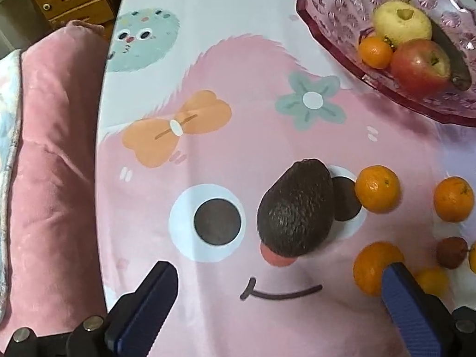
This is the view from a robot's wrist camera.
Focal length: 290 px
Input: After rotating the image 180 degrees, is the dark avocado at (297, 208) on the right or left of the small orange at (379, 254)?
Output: right
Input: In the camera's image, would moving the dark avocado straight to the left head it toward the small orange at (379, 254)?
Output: no
